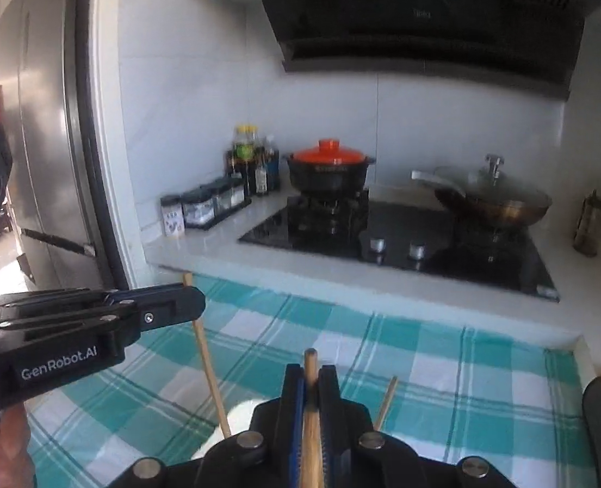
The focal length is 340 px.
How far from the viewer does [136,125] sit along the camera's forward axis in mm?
732

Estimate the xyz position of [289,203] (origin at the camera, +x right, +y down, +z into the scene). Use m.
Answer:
(-0.030, -0.112, 0.929)

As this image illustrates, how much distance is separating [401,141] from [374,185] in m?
0.179

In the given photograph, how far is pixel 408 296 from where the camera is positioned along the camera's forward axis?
605 mm

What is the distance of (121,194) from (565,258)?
122.2 centimetres

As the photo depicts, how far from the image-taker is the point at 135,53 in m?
0.667

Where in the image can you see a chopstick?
(310, 447)

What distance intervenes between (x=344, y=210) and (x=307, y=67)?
0.487 meters

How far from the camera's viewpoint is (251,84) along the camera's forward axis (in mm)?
1136

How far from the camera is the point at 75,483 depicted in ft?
0.944

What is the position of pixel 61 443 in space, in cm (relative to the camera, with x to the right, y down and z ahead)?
(-37.2, 28.7, 34.4)

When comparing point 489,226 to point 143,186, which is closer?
point 489,226

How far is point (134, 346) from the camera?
56.7 centimetres

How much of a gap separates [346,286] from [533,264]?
0.512m

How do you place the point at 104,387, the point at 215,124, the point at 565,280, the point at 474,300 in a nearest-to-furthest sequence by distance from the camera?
the point at 104,387 < the point at 474,300 < the point at 565,280 < the point at 215,124

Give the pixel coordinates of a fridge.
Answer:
(37, 126)

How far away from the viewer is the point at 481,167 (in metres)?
0.930

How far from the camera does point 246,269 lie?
2.383ft
